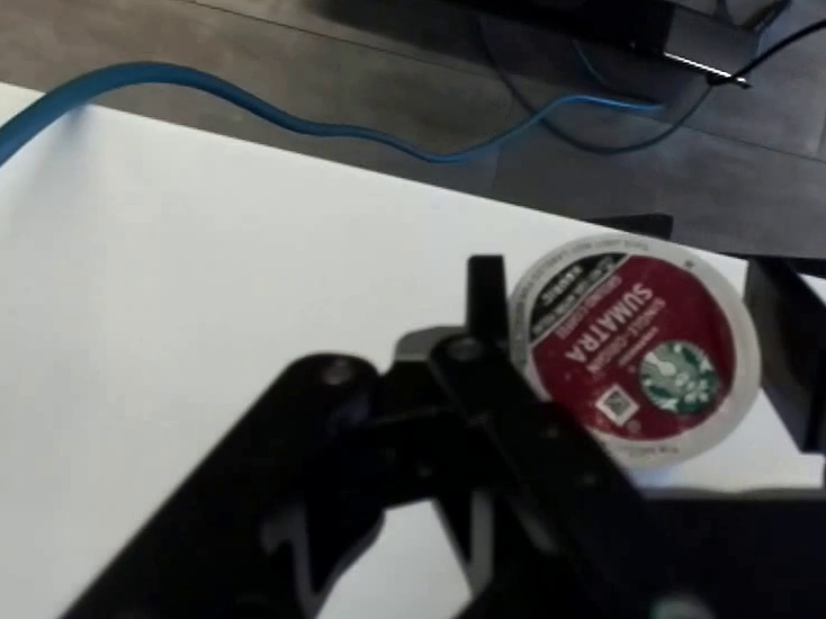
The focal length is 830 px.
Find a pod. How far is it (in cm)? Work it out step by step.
Pixel: (636, 356)
Edges: (542, 256), (735, 425)
Size in the image = sqrt((735 - 542)^2 + (425 - 256)^2) = 257 px
True size ≈ 4.9 cm
Distance = focal length * true size / size in the image = 830 * 4.9 / 257 = 15.8 cm
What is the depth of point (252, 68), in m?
1.217
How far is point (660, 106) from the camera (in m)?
1.290
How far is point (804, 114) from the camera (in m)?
1.343
